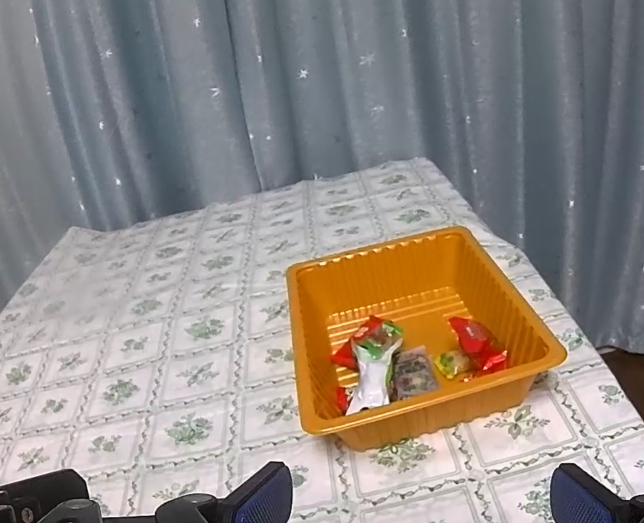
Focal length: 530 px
- measured depth of point (490, 407): 428 mm
- distance from camera to point (306, 276): 617 mm
- far object point (509, 219) vs point (345, 302): point (509, 219)
- distance between point (345, 302) and point (565, 23): 745 mm
- distant one of point (167, 356), point (565, 23): point (565, 23)
- measured depth of point (451, 472): 394 mm
